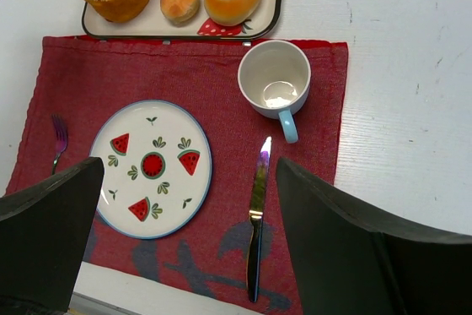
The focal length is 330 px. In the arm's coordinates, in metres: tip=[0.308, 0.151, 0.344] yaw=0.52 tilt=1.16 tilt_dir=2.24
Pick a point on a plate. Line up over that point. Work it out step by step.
Plate: pixel (152, 147)
Going straight down, the gripper lands at: (274, 196)
Offset right in the picture ≈ -0.181 m
Offset up in the picture ≈ 0.075 m
Picture right, in the arm's axes = (cos(yaw), sin(yaw)) = (cos(0.52), sin(0.52)) = (0.868, 0.497)
Picture up, in the arm's axes = (-sin(yaw), cos(yaw)) = (-0.497, 0.868)
Move = offset right × picture right + offset up × picture up = -0.181 × (0.868, 0.497) + 0.075 × (-0.497, 0.868) = (-0.194, -0.025) m
Target = tip + move = (0.308, 0.151) + (-0.194, -0.025) = (0.114, 0.126) m
Distance to move = √((-0.194)² + (-0.025)²) = 0.196 m
Lined up before the move (within 0.02 m)? 0.196 ≥ 0.02, so no
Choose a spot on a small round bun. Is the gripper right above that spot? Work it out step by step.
Small round bun: pixel (180, 1)
Going straight down, the gripper lands at: (274, 196)
Offset right in the picture ≈ -0.126 m
Offset up in the picture ≈ 0.297 m
Picture right, in the arm's axes = (cos(yaw), sin(yaw)) = (cos(0.52), sin(0.52)) = (0.868, 0.497)
Picture up, in the arm's axes = (-sin(yaw), cos(yaw)) = (-0.497, 0.868)
Move = offset right × picture right + offset up × picture up = -0.126 × (0.868, 0.497) + 0.297 × (-0.497, 0.868) = (-0.257, 0.195) m
Target = tip + move = (0.308, 0.151) + (-0.257, 0.195) = (0.051, 0.346) m
Distance to move = √((-0.257)² + 0.195²) = 0.323 m
Lined up (within 0.02 m)? 0.323 ≥ 0.02, so no
